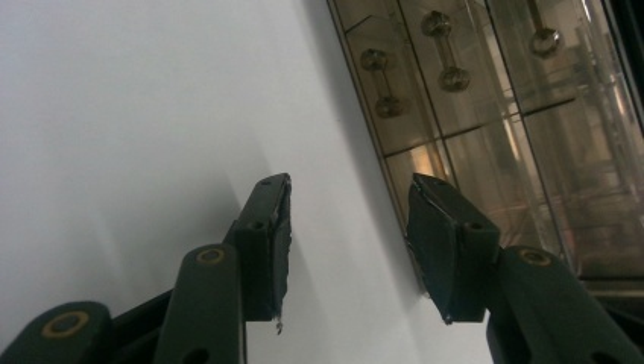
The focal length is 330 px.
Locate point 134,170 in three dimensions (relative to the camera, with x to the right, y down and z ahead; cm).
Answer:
(-5.5, -0.3, 9.7)

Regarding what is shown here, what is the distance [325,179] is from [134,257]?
8.4cm

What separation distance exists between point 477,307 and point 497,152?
0.10m

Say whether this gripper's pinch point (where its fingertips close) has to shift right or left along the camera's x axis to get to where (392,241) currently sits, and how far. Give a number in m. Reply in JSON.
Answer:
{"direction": "right", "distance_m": 0.029}

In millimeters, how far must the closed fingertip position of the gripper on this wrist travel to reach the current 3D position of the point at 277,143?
43

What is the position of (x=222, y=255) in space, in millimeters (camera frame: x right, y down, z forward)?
(-20, 15, 68)

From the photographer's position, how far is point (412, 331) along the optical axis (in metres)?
0.17

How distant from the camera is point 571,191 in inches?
5.42

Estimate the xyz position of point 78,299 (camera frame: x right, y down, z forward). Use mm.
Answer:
(-61, 30, 82)

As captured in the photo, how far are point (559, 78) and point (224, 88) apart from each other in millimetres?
133

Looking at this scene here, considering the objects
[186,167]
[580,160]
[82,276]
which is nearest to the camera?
[82,276]

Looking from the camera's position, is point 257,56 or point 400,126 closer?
point 257,56

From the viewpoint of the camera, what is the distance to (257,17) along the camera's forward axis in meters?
0.14

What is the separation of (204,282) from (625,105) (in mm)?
156

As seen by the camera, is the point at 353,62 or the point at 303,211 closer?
the point at 303,211

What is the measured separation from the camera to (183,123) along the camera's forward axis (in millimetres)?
110

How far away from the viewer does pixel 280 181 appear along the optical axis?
0.10m

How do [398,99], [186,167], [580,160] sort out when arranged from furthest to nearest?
[398,99], [580,160], [186,167]

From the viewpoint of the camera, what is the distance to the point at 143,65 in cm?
10.4

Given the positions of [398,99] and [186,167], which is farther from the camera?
[398,99]

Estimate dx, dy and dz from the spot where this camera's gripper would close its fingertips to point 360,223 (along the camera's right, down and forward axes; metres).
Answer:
(0.010, 0.014, 0.050)

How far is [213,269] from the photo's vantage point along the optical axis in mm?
64

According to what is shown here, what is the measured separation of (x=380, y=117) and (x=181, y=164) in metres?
0.11

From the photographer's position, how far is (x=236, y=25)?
0.13 m

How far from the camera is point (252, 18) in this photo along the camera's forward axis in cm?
14.1

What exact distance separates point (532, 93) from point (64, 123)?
0.17 meters

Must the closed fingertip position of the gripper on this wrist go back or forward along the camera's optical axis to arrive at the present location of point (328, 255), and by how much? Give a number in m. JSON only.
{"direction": "forward", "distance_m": 0.032}
